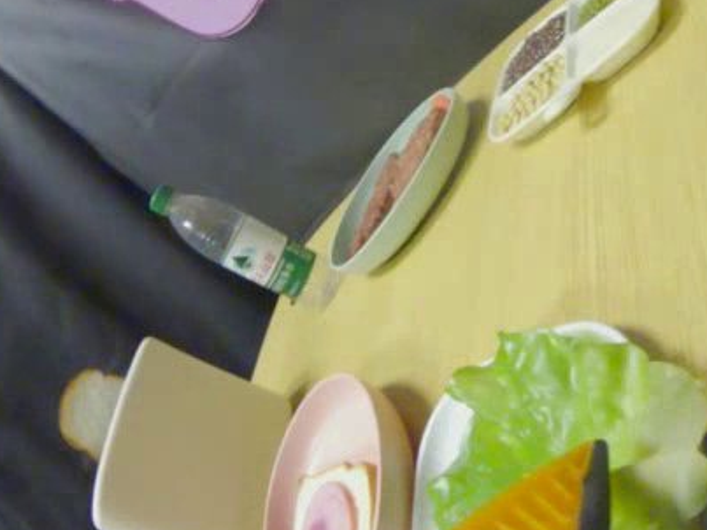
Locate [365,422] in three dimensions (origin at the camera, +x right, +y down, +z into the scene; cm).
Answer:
(0.0, 10.8, 35.0)

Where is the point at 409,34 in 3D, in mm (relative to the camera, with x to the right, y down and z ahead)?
(52, -358, 747)

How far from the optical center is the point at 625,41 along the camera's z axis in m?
0.289

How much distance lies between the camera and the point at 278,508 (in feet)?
1.349

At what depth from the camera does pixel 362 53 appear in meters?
0.801

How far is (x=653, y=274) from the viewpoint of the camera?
0.190m

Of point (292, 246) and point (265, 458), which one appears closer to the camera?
point (265, 458)

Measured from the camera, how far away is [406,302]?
0.423m

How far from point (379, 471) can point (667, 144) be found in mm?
223

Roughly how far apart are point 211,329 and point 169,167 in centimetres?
35.8

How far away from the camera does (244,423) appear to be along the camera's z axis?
0.510m

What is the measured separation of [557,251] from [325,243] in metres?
0.591

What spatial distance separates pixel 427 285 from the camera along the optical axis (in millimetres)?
400

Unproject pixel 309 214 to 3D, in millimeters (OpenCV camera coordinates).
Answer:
(-87, -103, 1107)

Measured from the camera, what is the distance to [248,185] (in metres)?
1.102

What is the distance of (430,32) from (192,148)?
0.557 metres

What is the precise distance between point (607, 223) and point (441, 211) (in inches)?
8.73

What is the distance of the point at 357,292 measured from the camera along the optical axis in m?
0.557

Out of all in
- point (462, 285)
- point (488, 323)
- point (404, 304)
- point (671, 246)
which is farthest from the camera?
point (404, 304)

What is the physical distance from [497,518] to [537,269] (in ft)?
0.620

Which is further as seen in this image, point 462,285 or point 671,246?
point 462,285

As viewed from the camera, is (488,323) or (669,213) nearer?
(669,213)

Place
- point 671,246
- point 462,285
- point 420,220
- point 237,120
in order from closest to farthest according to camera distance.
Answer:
point 671,246
point 462,285
point 420,220
point 237,120
